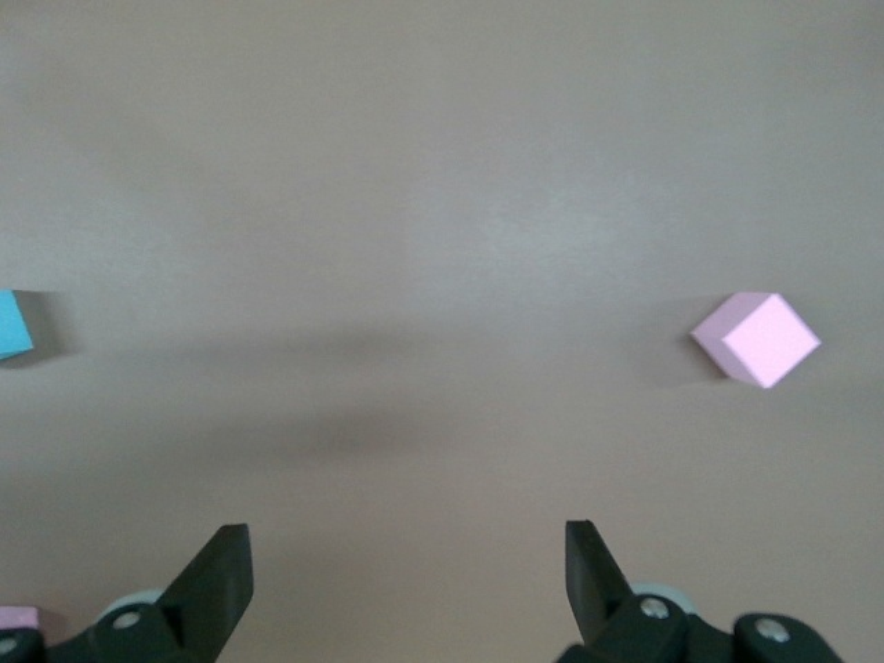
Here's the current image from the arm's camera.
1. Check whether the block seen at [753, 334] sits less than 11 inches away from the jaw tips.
Nope.
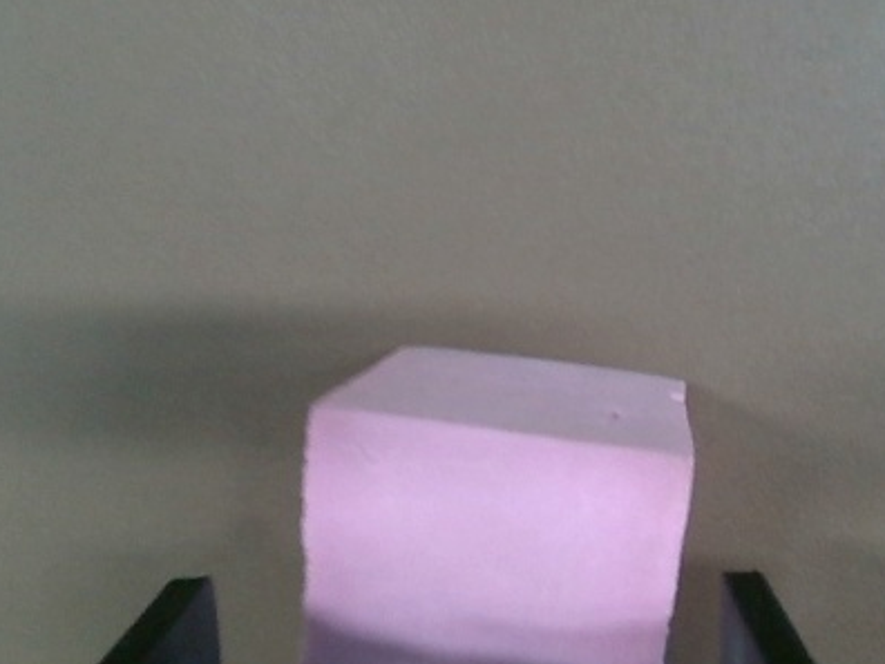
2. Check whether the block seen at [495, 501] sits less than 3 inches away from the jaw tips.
Yep.
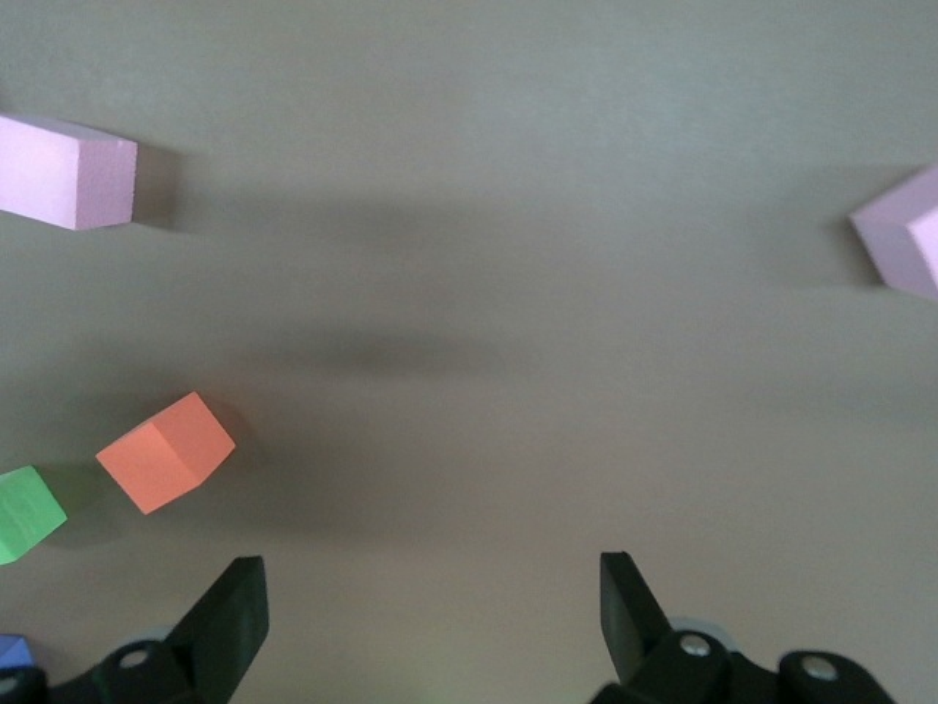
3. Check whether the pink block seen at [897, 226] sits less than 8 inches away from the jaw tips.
Nope.
